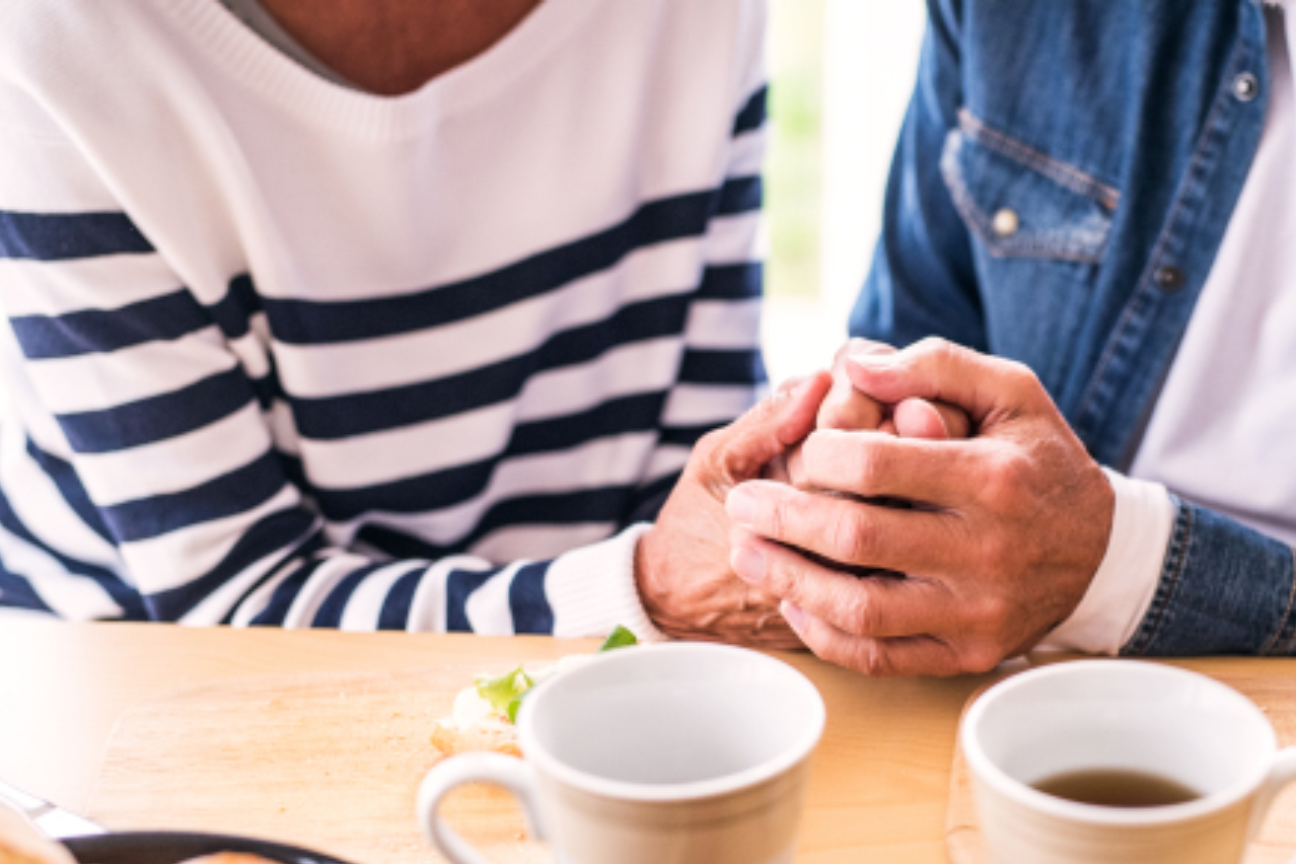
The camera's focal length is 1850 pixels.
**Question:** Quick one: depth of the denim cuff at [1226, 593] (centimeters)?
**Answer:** 76.0

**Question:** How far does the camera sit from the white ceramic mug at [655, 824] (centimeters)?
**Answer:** 49.8

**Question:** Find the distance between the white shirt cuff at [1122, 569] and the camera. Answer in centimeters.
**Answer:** 75.5

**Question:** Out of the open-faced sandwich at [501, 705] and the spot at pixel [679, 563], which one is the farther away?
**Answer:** spot at pixel [679, 563]

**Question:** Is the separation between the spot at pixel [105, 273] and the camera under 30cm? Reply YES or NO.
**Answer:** NO

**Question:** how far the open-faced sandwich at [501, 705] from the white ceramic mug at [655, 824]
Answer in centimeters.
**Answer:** 18.6

